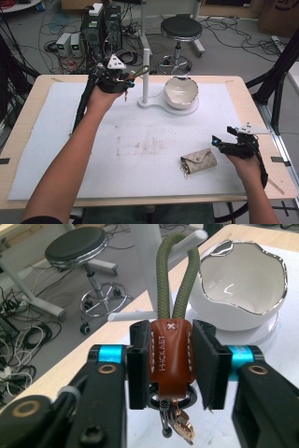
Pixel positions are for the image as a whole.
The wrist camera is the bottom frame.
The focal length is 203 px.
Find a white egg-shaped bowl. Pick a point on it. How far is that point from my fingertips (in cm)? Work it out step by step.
Where the fingertips would meet: pixel (171, 347), depth ≈ 11.2 cm
White egg-shaped bowl: pixel (246, 285), depth ≈ 30.7 cm
Forward = object depth - fingertip depth = 30.7 - 11.2 = 19.5 cm
Right of the fingertips ≈ 13.3 cm
Down from the fingertips ≈ -8.4 cm
Total distance = sqrt(forward^2 + right^2 + down^2) = sqrt(19.5^2 + 13.3^2 + (-8.4)^2) = 25.1 cm
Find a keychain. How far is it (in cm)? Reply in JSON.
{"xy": [168, 357], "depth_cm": 9.8}
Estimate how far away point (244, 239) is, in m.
0.509
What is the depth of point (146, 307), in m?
0.421
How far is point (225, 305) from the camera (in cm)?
24.4
